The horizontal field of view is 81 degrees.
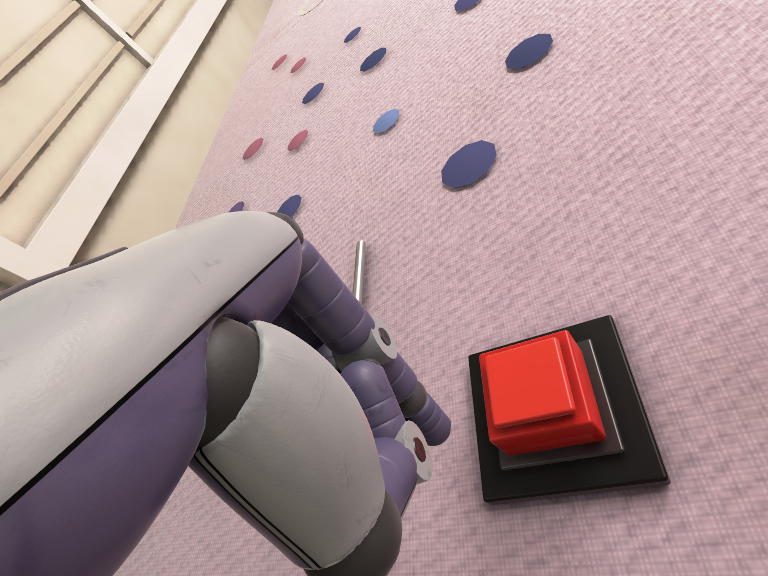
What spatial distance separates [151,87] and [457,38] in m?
1.083

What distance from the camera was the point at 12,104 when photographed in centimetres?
101.7

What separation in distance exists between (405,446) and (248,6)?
2426 millimetres

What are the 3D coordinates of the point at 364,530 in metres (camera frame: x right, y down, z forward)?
(-0.004, 0.050, 0.093)

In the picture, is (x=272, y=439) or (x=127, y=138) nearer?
(x=272, y=439)

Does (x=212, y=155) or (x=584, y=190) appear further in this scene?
(x=212, y=155)

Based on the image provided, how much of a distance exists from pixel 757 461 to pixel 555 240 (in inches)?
7.32

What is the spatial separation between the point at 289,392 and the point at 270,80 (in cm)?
114.8

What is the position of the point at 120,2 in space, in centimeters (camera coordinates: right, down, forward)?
(-82.7, -89.6, 139.8)

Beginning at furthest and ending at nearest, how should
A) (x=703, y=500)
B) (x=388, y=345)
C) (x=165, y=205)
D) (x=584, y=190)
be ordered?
(x=165, y=205) → (x=584, y=190) → (x=703, y=500) → (x=388, y=345)

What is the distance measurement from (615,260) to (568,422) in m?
0.136

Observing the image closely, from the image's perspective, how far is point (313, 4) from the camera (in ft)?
4.020

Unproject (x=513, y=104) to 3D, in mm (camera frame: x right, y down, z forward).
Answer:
(136, -193, 469)

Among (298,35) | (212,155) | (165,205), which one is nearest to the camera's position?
(212,155)

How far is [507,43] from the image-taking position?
0.539m

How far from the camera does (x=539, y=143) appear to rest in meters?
0.415

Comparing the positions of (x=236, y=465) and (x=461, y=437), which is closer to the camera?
(x=236, y=465)

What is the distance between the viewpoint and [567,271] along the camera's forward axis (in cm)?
32.7

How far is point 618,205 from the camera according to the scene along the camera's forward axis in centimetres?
33.1

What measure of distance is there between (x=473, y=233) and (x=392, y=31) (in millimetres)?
552

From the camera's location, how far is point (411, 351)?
1.225ft

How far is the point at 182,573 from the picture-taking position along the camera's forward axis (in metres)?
0.392

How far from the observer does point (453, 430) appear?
31.3 cm
